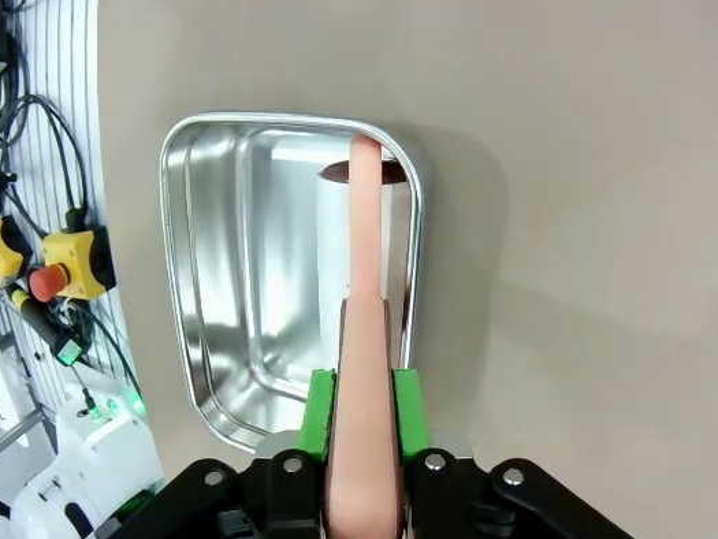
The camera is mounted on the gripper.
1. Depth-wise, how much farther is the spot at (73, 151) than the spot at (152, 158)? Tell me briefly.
Around 0.242 m deeper.
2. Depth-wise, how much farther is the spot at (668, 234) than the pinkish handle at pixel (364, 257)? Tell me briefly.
Around 0.029 m deeper.
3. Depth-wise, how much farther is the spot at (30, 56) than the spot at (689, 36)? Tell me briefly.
Around 0.356 m deeper.
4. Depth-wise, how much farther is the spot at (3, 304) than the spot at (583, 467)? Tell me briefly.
Around 0.493 m deeper.
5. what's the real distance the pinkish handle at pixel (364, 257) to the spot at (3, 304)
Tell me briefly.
My estimate is 0.877 m.
